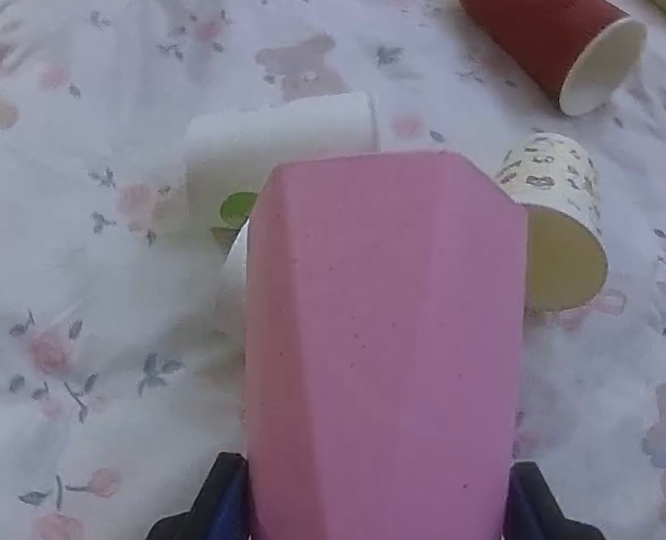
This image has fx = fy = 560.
Pixel (452, 437) and pixel (22, 383) differ in depth, and the closer of them is pixel (452, 437).
In this photo, of pixel (435, 341) and pixel (81, 70), the one closer to the camera is pixel (435, 341).
Of the pink faceted cup at (382, 384) and pixel (47, 337), the camera is farther from pixel (47, 337).
